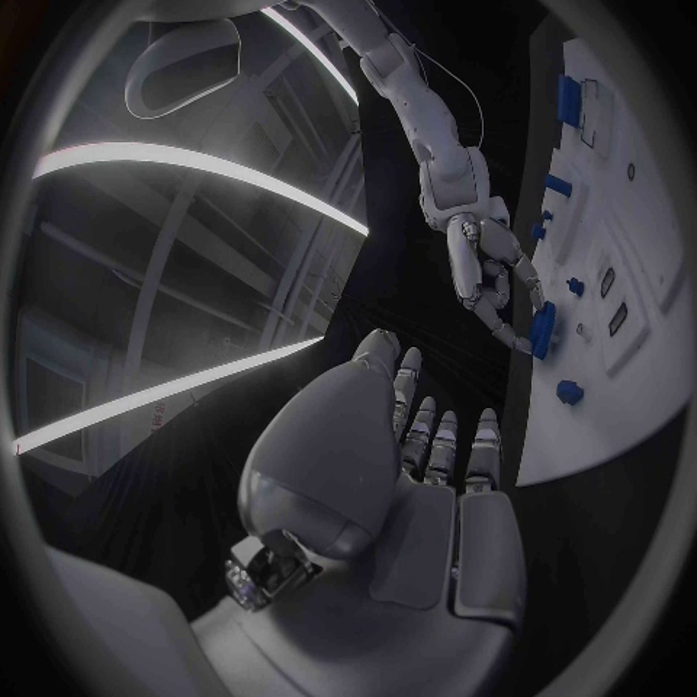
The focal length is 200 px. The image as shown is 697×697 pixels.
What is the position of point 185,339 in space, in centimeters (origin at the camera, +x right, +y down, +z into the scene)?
(-185.3, -9.5, 176.4)

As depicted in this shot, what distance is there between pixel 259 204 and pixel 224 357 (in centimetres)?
157.1

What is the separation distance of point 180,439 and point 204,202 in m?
1.947

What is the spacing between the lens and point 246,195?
1.870 m

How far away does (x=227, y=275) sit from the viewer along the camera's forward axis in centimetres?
189.6

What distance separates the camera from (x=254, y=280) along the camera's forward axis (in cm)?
218.7

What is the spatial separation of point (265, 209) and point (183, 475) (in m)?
2.442

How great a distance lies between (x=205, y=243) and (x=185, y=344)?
0.928 m

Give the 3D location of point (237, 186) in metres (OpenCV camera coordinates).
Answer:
(-1.289, -1.473, 1.746)

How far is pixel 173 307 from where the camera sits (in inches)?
61.39

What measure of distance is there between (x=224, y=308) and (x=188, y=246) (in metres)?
0.704

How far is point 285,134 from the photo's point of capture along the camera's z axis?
1.932m

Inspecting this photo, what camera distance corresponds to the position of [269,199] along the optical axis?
6.979ft

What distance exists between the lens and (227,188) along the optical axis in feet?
5.461

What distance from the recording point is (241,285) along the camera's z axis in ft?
6.824

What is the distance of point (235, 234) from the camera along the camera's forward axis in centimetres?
192.1

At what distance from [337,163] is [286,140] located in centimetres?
99.8

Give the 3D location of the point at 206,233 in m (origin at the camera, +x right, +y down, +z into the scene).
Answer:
(-1.456, -0.939, 1.564)
